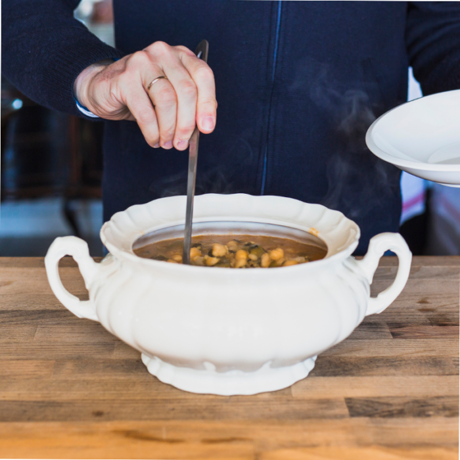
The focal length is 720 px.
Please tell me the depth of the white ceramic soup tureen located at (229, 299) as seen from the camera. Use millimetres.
It's roughly 619 millimetres from the lens.

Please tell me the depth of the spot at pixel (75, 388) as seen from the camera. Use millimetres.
It's roughly 670 millimetres from the lens.

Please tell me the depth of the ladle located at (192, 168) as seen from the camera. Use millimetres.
It's roughly 718 millimetres from the lens.

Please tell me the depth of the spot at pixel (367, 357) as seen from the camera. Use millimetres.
It's roughly 719 millimetres from the lens.

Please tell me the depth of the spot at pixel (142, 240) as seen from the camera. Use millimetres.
It's roughly 721 millimetres from the lens.

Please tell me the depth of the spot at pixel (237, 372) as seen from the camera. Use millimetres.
It's roughly 660 millimetres from the lens.

